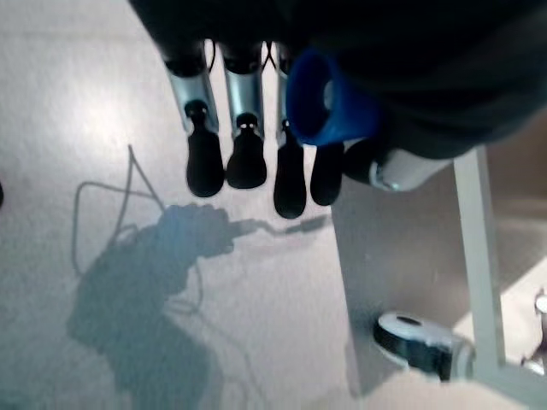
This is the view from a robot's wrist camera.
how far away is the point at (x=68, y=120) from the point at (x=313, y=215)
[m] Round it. 0.34 metres
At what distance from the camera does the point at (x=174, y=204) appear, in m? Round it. 0.35 metres
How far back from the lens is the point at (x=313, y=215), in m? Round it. 0.44 metres
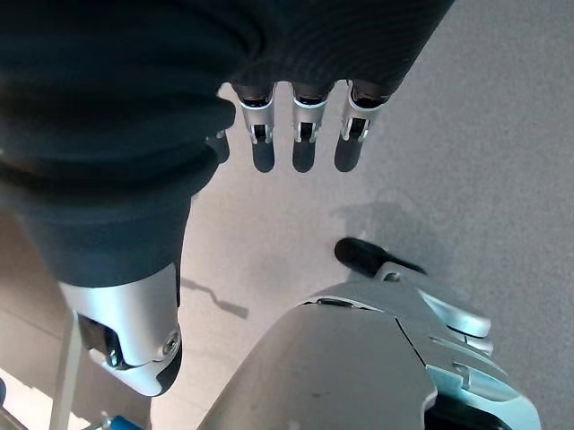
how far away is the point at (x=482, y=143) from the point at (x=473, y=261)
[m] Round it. 0.23 metres
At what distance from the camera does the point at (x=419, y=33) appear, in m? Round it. 0.08 metres
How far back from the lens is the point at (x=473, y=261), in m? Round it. 0.56 metres
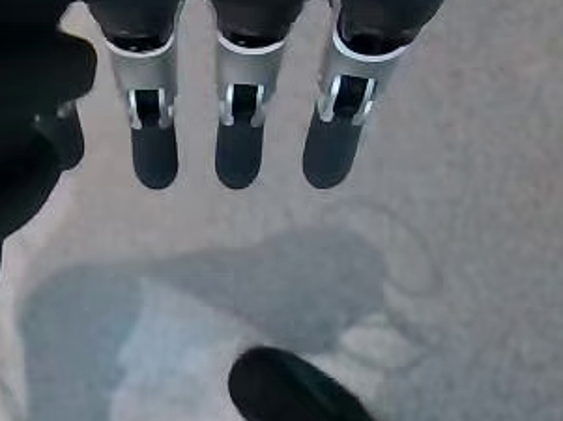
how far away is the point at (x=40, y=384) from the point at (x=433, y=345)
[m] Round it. 0.33 metres
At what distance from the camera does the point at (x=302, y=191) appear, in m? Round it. 0.50 metres
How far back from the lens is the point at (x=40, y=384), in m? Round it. 0.48 metres
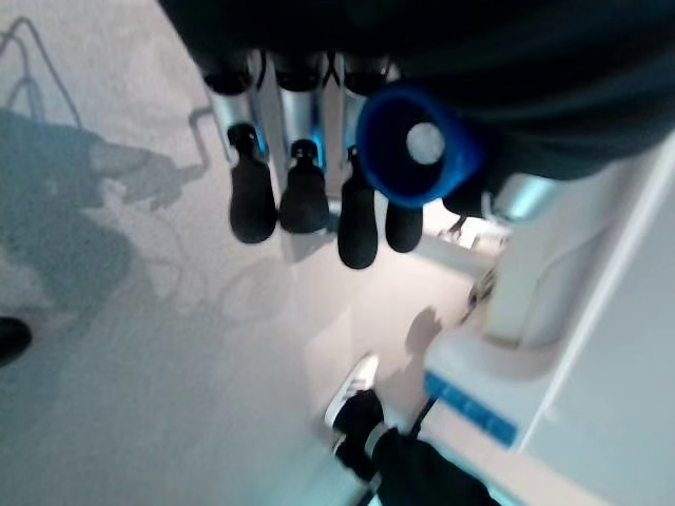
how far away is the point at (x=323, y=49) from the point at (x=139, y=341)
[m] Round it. 0.58 metres
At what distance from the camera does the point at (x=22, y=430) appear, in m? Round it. 0.44 metres
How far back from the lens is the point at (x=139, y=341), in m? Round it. 0.53 metres
